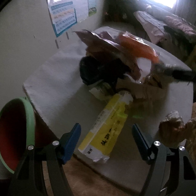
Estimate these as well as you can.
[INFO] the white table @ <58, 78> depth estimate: 0.258 metres
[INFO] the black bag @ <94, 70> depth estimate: 0.185 metres
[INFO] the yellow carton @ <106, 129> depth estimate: 0.129 metres
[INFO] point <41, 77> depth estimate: 0.268 metres
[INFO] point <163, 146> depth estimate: 0.058 metres
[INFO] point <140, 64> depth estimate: 0.270 metres
